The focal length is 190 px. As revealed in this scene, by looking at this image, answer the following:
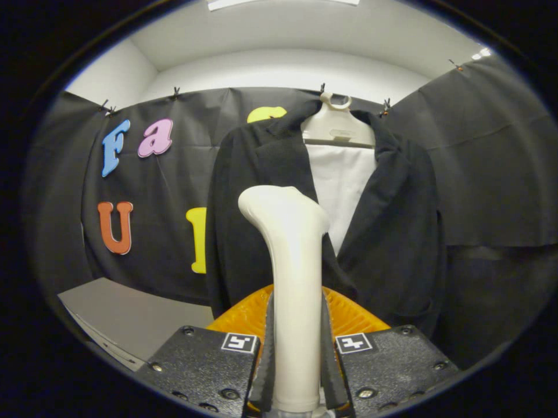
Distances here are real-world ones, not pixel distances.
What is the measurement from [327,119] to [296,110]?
0.203ft

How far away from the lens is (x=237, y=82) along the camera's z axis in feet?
2.432

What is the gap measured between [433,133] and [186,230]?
1.061 meters

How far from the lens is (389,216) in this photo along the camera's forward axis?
0.236 meters

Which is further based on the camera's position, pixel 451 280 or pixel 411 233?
pixel 451 280

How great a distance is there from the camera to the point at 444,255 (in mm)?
223

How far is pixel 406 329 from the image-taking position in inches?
2.09

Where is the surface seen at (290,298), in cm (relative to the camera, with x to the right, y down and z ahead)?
(0.6, 6.4, 10.5)

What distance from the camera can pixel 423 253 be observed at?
0.711ft

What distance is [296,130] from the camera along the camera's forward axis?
282 millimetres

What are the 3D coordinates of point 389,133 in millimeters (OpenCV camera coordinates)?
(189, -156, 263)

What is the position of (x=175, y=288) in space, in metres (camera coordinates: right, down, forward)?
(-0.475, 0.396, 0.662)

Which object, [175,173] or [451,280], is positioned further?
[175,173]

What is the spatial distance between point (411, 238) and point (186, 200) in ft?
2.428

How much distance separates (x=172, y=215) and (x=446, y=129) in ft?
3.650

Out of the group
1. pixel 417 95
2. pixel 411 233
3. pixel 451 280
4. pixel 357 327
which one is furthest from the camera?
pixel 417 95

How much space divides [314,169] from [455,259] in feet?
1.774

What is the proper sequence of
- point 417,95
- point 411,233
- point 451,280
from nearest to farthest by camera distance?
point 411,233, point 451,280, point 417,95

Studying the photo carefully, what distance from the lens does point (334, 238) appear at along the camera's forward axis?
0.806ft

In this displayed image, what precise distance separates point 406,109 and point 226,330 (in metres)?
1.022

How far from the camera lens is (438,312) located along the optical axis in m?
0.197

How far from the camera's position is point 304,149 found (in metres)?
0.266
